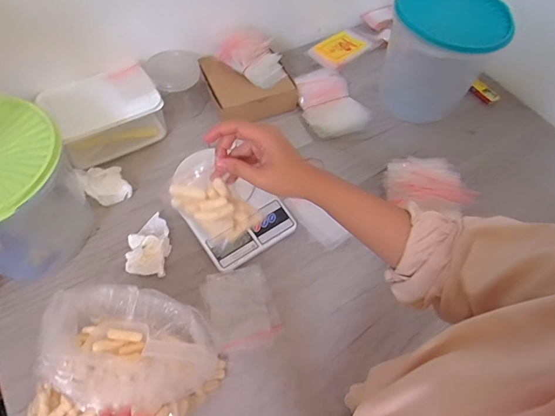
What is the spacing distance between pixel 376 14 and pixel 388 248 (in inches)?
29.63

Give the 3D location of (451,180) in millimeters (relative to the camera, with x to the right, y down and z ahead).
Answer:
(294, -46, 642)

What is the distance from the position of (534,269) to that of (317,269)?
345 mm

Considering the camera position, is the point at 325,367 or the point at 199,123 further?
the point at 199,123

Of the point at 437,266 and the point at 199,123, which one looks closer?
the point at 437,266

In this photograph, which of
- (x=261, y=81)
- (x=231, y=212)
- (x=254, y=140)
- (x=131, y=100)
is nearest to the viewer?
(x=254, y=140)

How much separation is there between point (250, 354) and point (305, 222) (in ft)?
0.761

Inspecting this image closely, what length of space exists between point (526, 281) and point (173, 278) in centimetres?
46.4

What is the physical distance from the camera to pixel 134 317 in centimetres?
46.5

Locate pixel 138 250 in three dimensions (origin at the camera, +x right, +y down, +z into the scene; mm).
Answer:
(-217, 66, 592)

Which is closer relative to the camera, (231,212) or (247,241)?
(231,212)

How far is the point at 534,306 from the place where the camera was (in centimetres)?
26.4

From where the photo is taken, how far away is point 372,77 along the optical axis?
86.0 cm

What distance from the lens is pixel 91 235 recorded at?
62.3cm

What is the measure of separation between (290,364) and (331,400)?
70 mm

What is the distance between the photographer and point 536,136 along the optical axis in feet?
2.660

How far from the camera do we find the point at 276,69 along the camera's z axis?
0.747m

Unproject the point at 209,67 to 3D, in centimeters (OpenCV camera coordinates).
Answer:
(-13.6, -28.1, 75.8)

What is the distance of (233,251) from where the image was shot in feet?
1.975

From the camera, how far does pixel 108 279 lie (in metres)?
0.582

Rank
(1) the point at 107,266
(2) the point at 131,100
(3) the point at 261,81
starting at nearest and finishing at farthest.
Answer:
(1) the point at 107,266 → (2) the point at 131,100 → (3) the point at 261,81

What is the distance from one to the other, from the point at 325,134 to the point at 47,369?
578 mm

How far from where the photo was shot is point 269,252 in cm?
61.2
